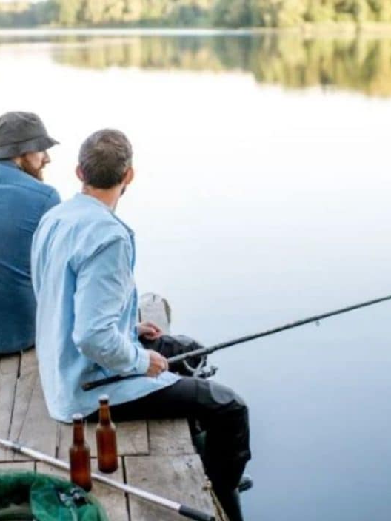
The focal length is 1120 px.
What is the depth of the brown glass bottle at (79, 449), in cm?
295.9
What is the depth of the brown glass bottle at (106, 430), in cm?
304.3
